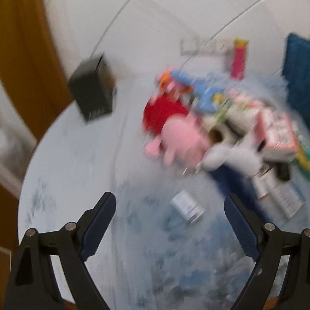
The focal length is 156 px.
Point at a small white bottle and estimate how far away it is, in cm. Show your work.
Pixel: (188, 208)
Endpoints: (179, 214), (195, 200)
Size in pixels = sqrt((195 - 179)^2 + (214 - 200)^2) = 21 px
Actual size ≈ 3.7 cm
Distance = focal length * actual size / size in pixels = 156 * 3.7 / 21 = 27.5 cm
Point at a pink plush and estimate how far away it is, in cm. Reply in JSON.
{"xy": [181, 138], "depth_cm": 27.3}
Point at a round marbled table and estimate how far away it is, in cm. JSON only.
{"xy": [73, 184], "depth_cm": 34.7}
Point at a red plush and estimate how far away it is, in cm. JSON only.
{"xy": [161, 113], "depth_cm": 32.9}
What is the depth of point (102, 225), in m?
0.076
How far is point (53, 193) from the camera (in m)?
0.330
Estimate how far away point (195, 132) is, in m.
0.278
